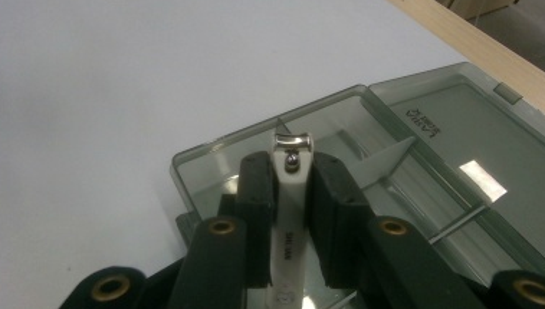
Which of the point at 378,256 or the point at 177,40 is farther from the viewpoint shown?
the point at 177,40

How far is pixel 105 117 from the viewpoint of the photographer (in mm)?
217

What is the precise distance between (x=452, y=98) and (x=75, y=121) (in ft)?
0.93

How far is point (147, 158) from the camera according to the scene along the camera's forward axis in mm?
202

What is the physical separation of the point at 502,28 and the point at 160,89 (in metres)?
1.91

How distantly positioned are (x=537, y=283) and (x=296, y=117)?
0.14 m

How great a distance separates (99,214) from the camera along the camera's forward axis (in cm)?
17.7

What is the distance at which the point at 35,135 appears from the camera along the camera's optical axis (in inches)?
7.95

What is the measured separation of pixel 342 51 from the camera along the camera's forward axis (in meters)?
0.29

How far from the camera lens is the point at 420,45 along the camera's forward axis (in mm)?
310

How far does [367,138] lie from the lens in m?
0.22

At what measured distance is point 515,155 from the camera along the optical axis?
0.759 ft

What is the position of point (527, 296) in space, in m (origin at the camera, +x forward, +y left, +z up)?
(0.055, -0.044, -0.024)

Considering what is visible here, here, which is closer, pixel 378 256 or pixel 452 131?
pixel 378 256

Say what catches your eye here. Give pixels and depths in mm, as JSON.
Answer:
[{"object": "box", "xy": [200, 160], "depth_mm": 166}]

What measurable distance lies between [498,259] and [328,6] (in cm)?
27.4

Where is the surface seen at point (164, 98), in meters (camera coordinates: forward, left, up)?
(0.234, 0.082, 0.043)
